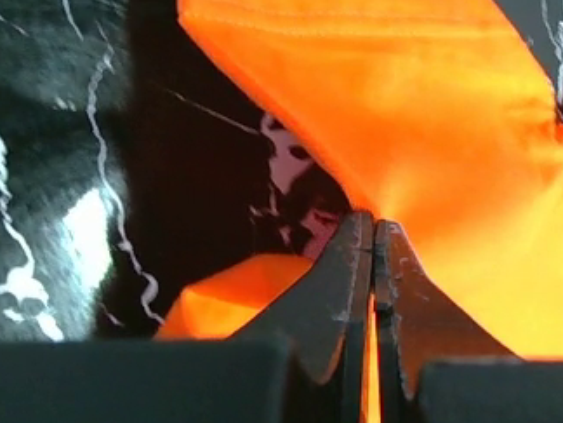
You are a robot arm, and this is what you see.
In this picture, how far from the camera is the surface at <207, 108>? Approximately 213 mm.
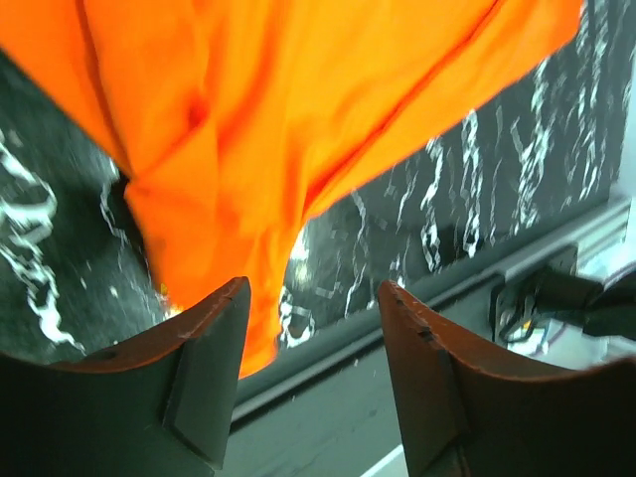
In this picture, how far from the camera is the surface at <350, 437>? Approximately 332 mm.
